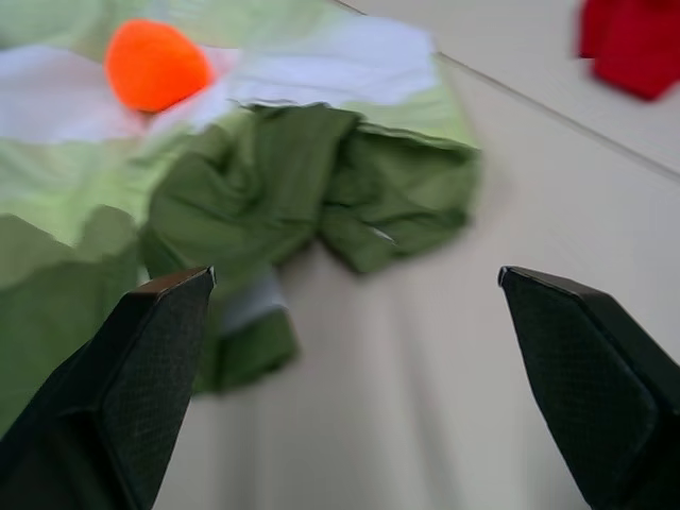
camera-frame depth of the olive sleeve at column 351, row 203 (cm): 22.9
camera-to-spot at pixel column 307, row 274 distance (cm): 24.0
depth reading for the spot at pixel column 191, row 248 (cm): 20.9
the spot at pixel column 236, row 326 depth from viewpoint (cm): 20.4
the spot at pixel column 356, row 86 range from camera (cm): 30.7
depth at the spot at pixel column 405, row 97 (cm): 29.5
